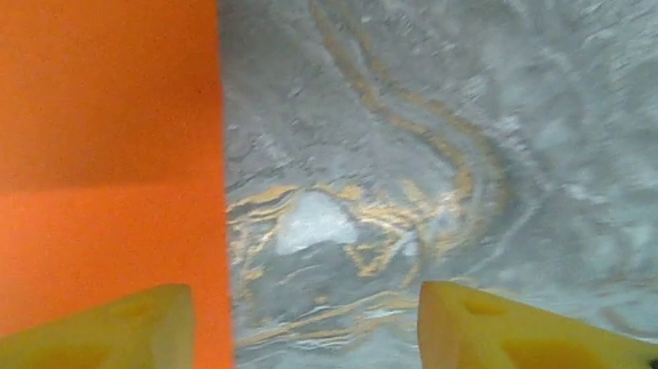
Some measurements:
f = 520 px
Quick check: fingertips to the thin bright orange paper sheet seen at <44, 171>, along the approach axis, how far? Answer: Only counting the approach direction, the thin bright orange paper sheet seen at <44, 171> is forward of the fingertip plane by 3.0 cm.
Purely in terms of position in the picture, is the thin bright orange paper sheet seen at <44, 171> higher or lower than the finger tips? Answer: In the picture, the thin bright orange paper sheet seen at <44, 171> appears higher than the finger tips.
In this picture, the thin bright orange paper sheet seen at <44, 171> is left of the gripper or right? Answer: With respect to the fingers, the thin bright orange paper sheet seen at <44, 171> is located on the left.
